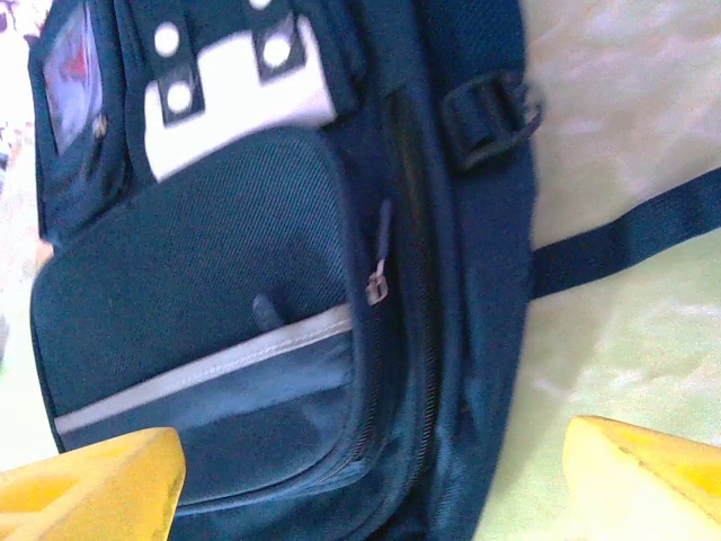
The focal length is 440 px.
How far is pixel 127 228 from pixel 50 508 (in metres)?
0.20

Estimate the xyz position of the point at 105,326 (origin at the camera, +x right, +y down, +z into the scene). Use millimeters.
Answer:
(-140, 30, 237)

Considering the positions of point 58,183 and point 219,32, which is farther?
point 58,183

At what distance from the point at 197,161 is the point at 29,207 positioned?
0.45m

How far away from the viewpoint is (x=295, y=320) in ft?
0.57

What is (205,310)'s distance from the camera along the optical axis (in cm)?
19.7

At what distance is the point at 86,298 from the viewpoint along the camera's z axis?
0.25 meters

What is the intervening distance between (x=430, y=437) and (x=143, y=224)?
0.17 m

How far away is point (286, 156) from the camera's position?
0.620ft

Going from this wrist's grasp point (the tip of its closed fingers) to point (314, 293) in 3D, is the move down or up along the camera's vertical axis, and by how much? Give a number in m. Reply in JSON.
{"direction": "up", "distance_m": 0.028}

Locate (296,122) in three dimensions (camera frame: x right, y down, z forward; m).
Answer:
(-0.031, -0.070, 0.205)

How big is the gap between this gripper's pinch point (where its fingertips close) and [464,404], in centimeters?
7.3

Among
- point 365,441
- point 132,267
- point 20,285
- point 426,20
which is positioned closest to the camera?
point 365,441

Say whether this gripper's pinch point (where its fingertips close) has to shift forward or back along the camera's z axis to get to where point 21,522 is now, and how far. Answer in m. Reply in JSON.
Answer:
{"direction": "back", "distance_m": 0.033}

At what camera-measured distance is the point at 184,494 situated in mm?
191

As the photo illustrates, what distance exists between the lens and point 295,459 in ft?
0.54

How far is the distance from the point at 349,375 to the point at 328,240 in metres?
0.05

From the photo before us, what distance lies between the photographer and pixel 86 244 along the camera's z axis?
0.821ft

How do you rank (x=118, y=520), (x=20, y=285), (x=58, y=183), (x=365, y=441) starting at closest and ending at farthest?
1. (x=118, y=520)
2. (x=365, y=441)
3. (x=58, y=183)
4. (x=20, y=285)

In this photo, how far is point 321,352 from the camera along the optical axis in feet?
0.53

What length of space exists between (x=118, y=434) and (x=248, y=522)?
3.44 inches

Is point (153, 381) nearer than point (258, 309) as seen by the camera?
No

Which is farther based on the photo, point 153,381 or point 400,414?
point 153,381

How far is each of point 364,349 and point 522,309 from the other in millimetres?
61

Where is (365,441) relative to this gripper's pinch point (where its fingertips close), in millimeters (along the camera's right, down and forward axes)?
(-1, 25, 65)

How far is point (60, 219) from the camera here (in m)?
0.29

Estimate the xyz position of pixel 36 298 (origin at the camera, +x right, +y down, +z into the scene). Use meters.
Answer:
(-0.211, 0.017, 0.279)
